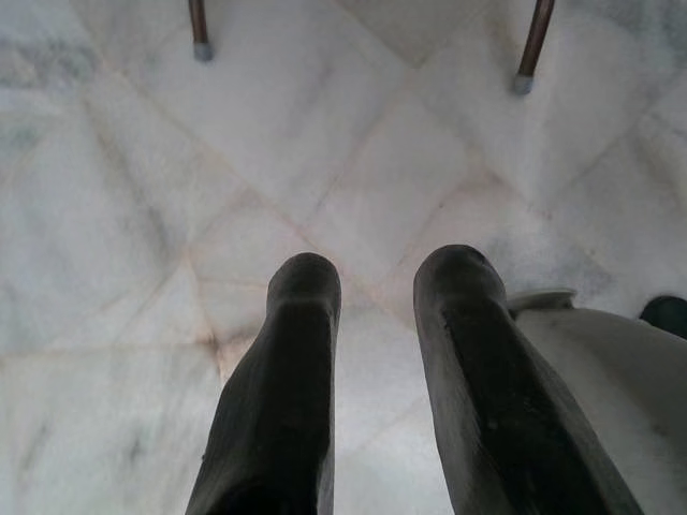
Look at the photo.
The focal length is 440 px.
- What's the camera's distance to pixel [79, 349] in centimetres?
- Maybe 62.6 cm.
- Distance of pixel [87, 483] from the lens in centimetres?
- 62.5 cm from the camera.
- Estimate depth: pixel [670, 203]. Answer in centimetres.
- Looks like 55.4 cm.
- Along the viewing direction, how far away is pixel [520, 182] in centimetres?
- About 56.6 cm.
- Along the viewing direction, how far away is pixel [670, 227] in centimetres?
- 55.4 cm or so.
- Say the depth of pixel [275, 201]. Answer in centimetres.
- Roughly 59.0 cm from the viewpoint.
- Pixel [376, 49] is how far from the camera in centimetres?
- Its depth is about 57.4 cm.
